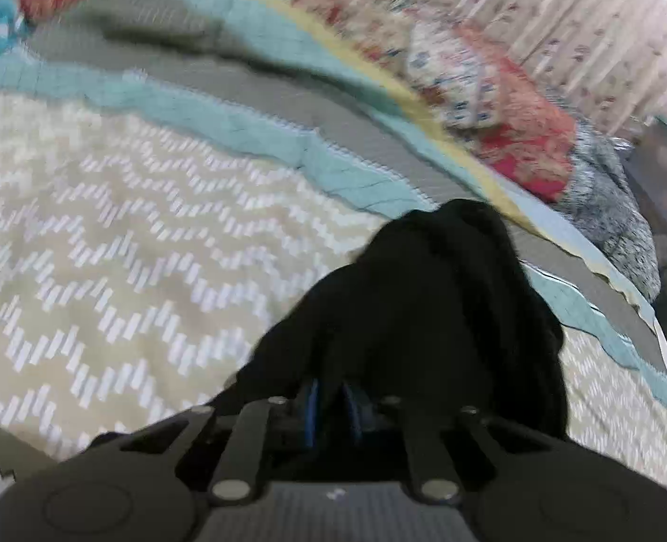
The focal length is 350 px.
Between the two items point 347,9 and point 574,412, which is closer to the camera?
point 574,412

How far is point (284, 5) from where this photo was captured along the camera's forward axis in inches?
15.78

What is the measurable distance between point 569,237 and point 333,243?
0.513m

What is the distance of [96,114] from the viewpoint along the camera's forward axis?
240 millimetres

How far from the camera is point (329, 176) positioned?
320 mm

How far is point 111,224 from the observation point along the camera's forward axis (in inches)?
7.07

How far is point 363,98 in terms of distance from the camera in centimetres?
43.5

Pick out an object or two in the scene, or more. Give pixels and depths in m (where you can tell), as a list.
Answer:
- chevron-patterned bedspread (90,243): 0.165 m
- floral quilt (516,120): 0.488 m
- pants (431,309)

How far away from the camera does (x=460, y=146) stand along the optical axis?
0.513 metres

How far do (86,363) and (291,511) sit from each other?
0.434 ft

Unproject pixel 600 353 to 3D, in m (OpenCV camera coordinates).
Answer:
(0.350, 0.099, 0.354)

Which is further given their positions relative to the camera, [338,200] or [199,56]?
[199,56]

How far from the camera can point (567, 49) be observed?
0.865 m

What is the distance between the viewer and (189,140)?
0.269 metres

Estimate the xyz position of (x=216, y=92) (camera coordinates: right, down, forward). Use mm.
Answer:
(-129, -200, 339)

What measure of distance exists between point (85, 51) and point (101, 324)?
0.412 meters

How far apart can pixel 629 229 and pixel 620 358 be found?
1.490ft

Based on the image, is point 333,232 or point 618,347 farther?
point 618,347
